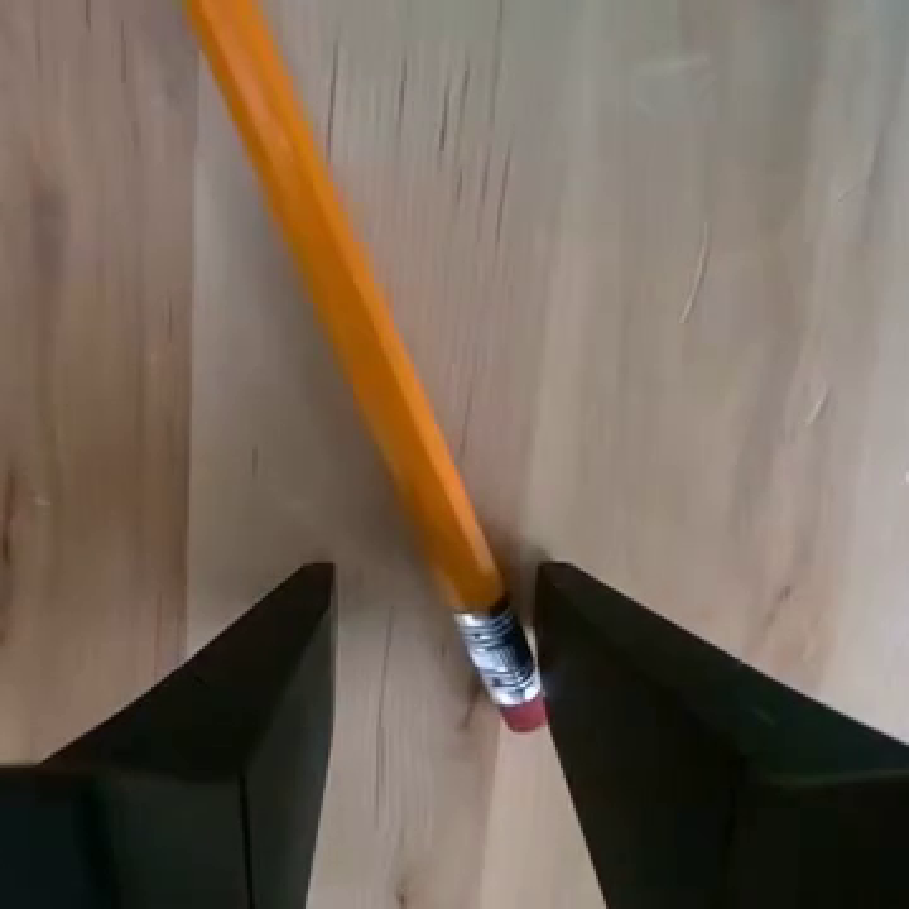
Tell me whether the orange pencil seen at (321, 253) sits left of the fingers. yes
